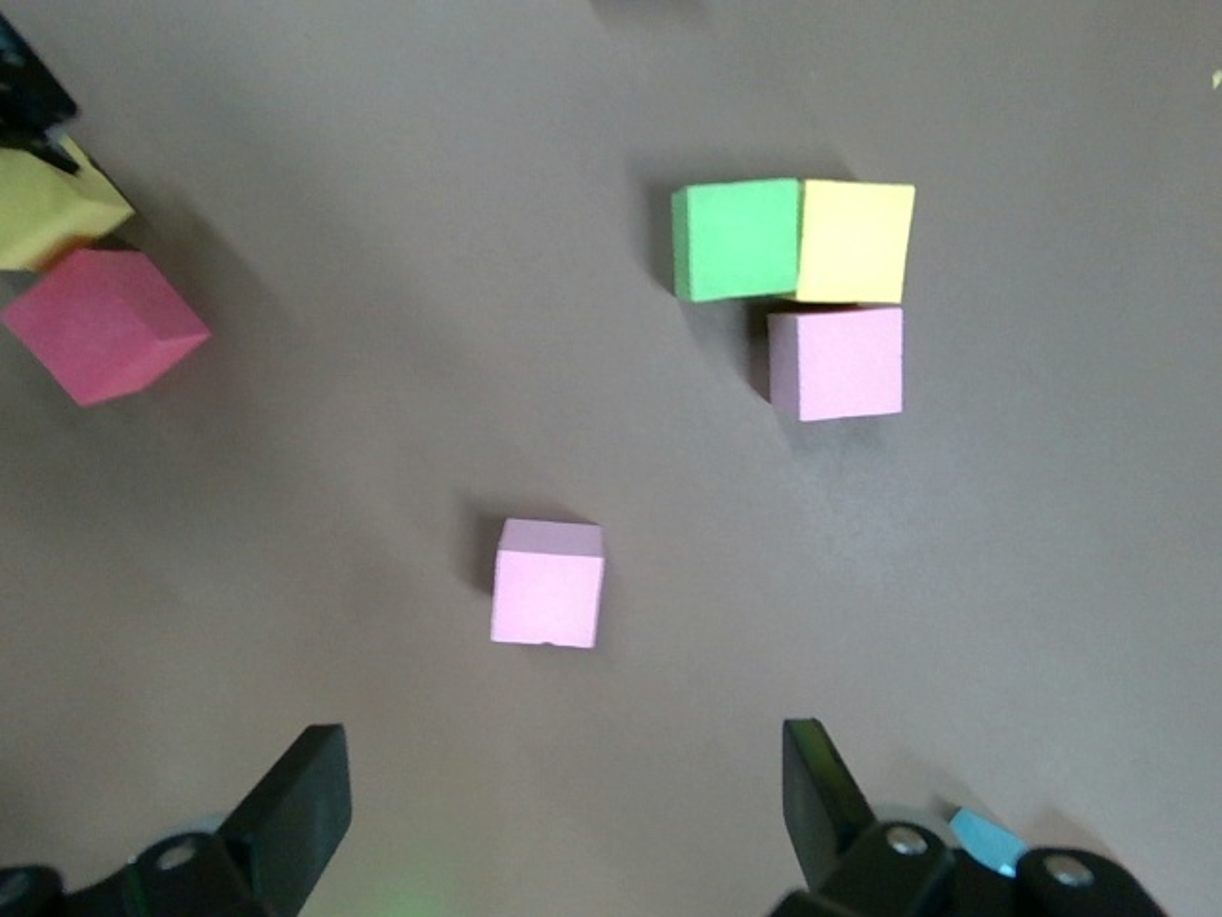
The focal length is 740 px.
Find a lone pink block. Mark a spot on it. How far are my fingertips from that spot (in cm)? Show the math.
Where the fingertips would meet: at (566, 730), depth ≈ 16.4 cm
Lone pink block: at (547, 583), depth ≈ 43.8 cm
Ahead = object depth − fingertip depth = 43.8 − 16.4 = 27.4 cm
Right of the fingertips ≈ -3.0 cm
Down from the fingertips ≈ 1.3 cm
Total distance = √(ahead² + right² + down²) = √(27.4² + (-3.0)² + 1.3²) = 27.6 cm
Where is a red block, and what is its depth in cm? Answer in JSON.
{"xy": [104, 325], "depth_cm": 38.7}
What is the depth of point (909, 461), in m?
0.493
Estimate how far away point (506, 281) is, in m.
0.450
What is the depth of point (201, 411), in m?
0.460
